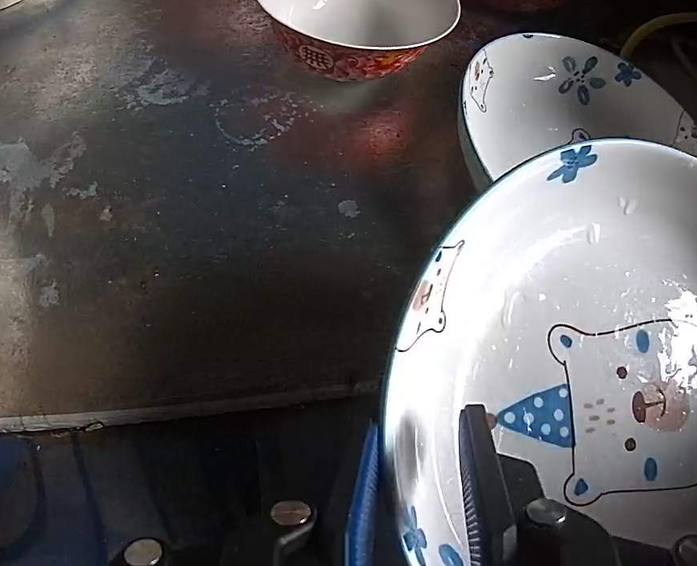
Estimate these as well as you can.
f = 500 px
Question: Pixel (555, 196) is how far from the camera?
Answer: 0.136 meters.

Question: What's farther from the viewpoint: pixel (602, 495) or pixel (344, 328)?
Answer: Pixel (344, 328).

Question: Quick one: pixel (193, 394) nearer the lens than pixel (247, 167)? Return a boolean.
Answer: True

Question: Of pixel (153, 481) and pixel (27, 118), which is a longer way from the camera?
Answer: Pixel (27, 118).

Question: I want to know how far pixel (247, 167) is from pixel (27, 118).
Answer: 0.145 meters.

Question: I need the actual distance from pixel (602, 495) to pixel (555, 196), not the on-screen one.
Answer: 0.093 meters.

